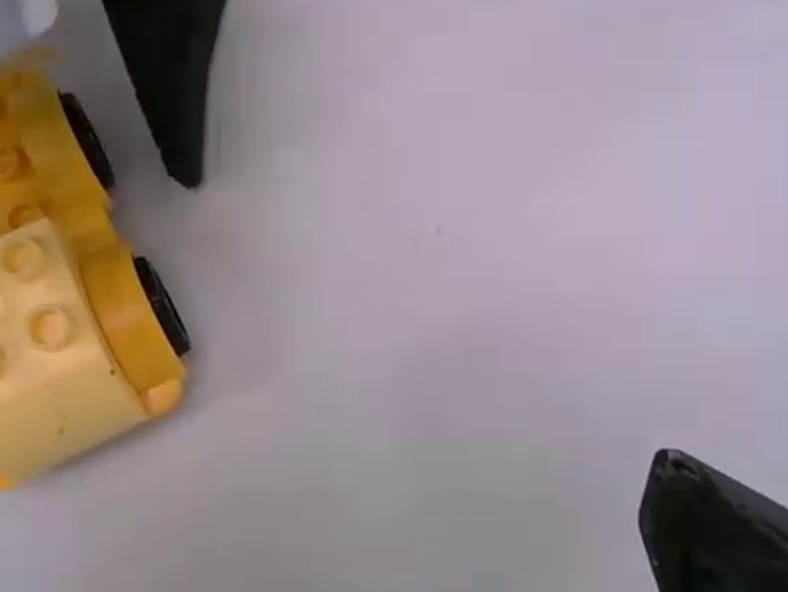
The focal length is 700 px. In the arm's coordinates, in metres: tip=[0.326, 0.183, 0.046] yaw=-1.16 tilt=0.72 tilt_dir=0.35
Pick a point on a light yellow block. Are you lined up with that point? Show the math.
Light yellow block: at (32, 379)
Spot straight below the gripper: (293, 466)
Gap right in the picture ≈ -0.054 m
Gap up in the picture ≈ 0.019 m
Picture right, in the arm's axes = (cos(yaw), sin(yaw)) = (cos(-1.16), sin(-1.16)) = (0.399, -0.917)
Picture up, in the arm's axes = (-sin(yaw), cos(yaw)) = (0.917, 0.399)
Move = gap right × picture right + gap up × picture up = -0.054 × (0.399, -0.917) + 0.019 × (0.917, 0.399) = (-0.004, 0.057) m
Target = tip + move = (0.326, 0.183) + (-0.004, 0.057) = (0.322, 0.240) m
Distance to move = √((-0.004)² + 0.057²) = 0.057 m
Lined up (within 0.02 m)? 0.057 ≥ 0.02, so no
